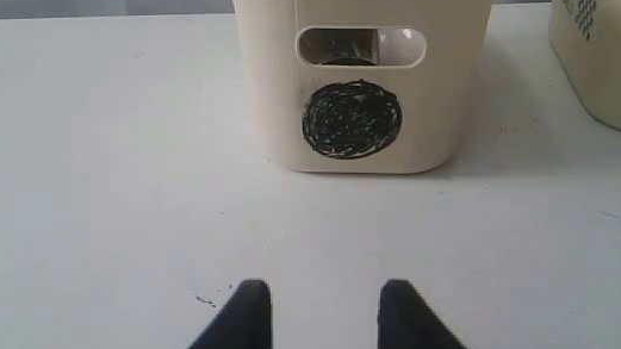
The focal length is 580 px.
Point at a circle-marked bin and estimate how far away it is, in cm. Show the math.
Pixel: (389, 117)
Endpoints: (241, 39), (482, 39)
Span in pixels = 482 - 241 = 241 px
Actual span ≈ 14.7 cm
Distance = focal length × actual span / span in pixels = 580 × 14.7 / 241 = 35.4 cm
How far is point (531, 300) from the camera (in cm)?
32.8
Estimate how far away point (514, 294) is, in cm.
33.2
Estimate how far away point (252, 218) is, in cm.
38.9
